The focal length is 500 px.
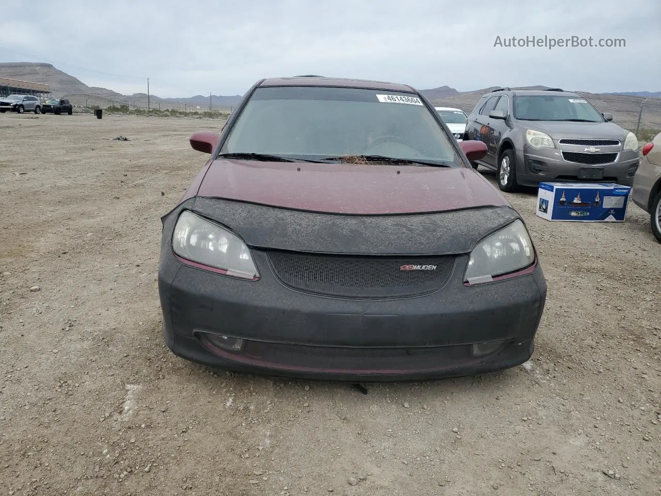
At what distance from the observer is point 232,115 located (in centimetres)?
358

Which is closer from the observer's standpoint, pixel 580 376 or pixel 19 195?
pixel 580 376

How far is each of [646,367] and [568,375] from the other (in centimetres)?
50

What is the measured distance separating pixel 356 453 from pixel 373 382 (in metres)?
0.40

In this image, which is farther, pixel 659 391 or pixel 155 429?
pixel 659 391

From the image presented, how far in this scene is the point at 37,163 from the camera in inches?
402

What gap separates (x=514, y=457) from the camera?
2074 millimetres

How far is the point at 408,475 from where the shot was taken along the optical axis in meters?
1.96

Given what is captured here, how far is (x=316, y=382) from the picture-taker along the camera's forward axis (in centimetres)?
254

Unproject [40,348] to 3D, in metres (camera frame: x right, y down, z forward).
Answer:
(-1.61, 0.56, 2.80)

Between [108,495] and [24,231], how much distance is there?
13.8 ft

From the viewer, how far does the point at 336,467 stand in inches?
78.3

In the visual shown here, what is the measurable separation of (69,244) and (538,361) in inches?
164

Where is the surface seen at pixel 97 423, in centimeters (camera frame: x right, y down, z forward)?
(-101, 76, 218)

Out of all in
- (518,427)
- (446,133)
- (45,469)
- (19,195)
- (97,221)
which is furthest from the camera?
(19,195)

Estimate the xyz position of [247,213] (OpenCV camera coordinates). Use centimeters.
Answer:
(-39, -16, 237)

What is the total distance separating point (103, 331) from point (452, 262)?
6.90 feet

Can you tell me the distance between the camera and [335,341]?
6.98 ft

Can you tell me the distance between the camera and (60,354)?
2.75 m

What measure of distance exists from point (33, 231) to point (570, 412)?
16.7ft

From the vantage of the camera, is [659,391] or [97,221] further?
[97,221]

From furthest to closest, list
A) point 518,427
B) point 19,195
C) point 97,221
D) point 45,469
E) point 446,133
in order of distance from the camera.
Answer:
1. point 19,195
2. point 97,221
3. point 446,133
4. point 518,427
5. point 45,469

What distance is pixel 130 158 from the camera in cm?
1195
